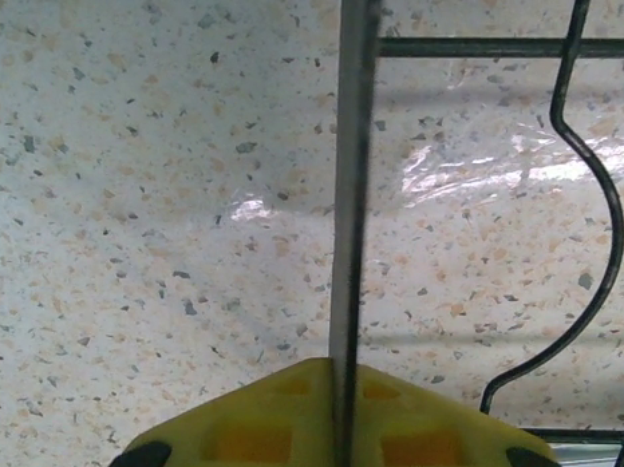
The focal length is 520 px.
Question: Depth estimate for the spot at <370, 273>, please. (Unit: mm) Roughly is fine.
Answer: 130

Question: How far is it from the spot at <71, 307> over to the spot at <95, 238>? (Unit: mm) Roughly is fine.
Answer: 23

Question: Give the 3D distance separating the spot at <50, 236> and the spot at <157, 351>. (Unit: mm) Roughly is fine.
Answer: 42

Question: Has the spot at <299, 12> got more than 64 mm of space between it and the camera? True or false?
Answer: true

